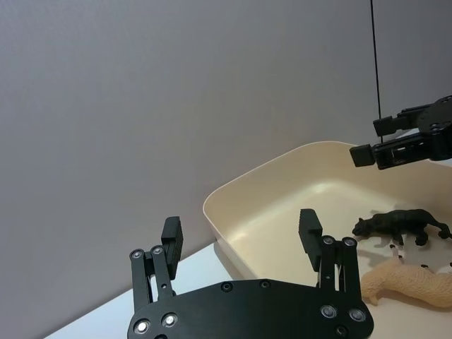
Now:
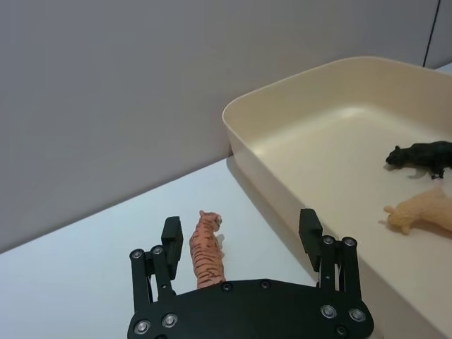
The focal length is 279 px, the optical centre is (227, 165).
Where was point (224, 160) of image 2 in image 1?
[212, 245]
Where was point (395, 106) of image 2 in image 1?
[356, 180]
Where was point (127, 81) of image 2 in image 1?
[118, 187]
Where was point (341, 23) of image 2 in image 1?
[298, 116]
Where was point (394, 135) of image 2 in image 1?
[359, 206]
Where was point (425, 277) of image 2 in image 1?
out of view
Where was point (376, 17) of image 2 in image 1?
[328, 107]
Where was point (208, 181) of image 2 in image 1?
[196, 266]
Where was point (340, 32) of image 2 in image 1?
[298, 123]
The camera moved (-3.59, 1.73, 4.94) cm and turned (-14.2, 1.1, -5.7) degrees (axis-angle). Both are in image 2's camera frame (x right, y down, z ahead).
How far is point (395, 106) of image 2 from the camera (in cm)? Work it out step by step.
Same point in image 1: (356, 180)
Lens distortion: small
With the camera's turn undone = (356, 180) rotated by (14.2, -1.1, 5.7) degrees = (352, 123)
Parallax in x = 352 - 395 = -43 px
Pixels from centre = 352 - 227 = 125 px
Depth = (focal length · move right - pixels from centre · move ahead) / parallax = (279 · (-3.59) - 125 · 4.94) / (-43) = (-1001.61 - 617.5) / (-43) = -1619.11 / (-43) = 37.7 cm
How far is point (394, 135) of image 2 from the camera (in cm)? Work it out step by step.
Same point in image 1: (359, 206)
Lens distortion: small
With the camera's turn undone = (359, 206) rotated by (14.2, -1.1, 5.7) degrees = (350, 149)
Parallax in x = 350 - 394 = -44 px
Pixels from centre = 350 - 227 = 123 px
Depth = (focal length · move right - pixels from centre · move ahead) / parallax = (279 · (-3.59) - 123 · 4.94) / (-44) = (-1001.61 - 607.62) / (-44) = -1609.23 / (-44) = 36.6 cm
